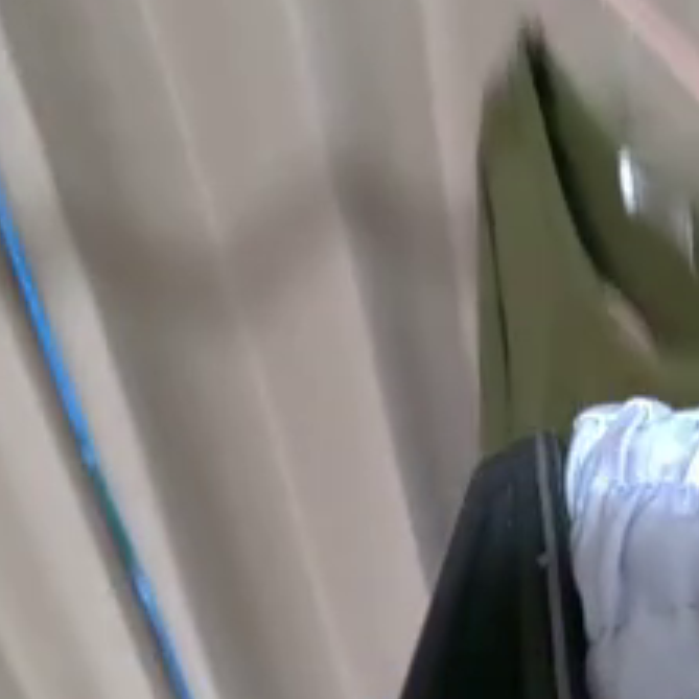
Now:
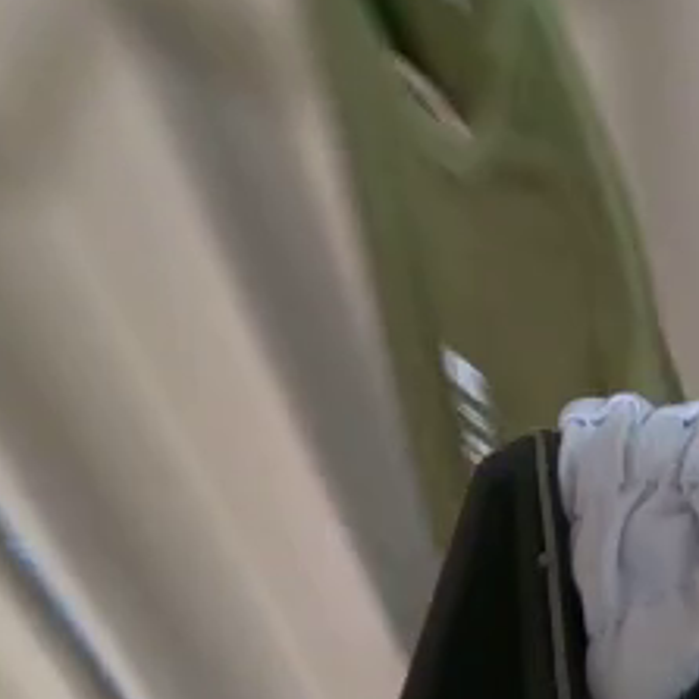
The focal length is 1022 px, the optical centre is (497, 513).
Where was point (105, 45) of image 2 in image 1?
[331, 228]
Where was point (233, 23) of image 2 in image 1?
[439, 223]
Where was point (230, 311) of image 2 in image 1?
[385, 458]
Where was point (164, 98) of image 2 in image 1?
[370, 276]
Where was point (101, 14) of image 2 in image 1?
[334, 203]
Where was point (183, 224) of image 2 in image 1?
[362, 379]
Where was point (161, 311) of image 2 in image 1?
[324, 449]
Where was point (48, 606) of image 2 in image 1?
[168, 694]
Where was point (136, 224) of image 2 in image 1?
[321, 373]
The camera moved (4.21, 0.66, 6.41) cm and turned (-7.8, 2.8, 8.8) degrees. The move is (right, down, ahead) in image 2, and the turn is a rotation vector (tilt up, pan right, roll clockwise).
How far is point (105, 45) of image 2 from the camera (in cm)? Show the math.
Match in image 1: (331, 228)
Lens distortion: small
Without the rotation = (331, 228) rotated by (7.8, -2.8, -8.8) degrees = (215, 103)
Parallax in x = 215 − 105 = 110 px
Pixels from centre = 215 − 497 = -282 px
Depth = (focal length × move right − pixels from centre × move ahead) ÷ parallax = (1022 × 4.21 − (-282) × 6.41) ÷ 110 = (4302.62 − (-1807.62)) ÷ 110 = 6110.24 ÷ 110 = 55.5 cm
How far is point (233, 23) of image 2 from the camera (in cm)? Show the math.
Match in image 1: (439, 223)
Lens distortion: small
Without the rotation = (439, 223) rotated by (7.8, -2.8, -8.8) degrees = (327, 81)
Parallax in x = 327 − 233 = 94 px
Pixels from centre = 327 − 497 = -170 px
Depth = (focal length × move right − pixels from centre × move ahead) ÷ parallax = (1022 × 4.21 − (-170) × 6.41) ÷ 94 = (4302.62 − (-1089.7)) ÷ 94 = 5392.32 ÷ 94 = 57.4 cm
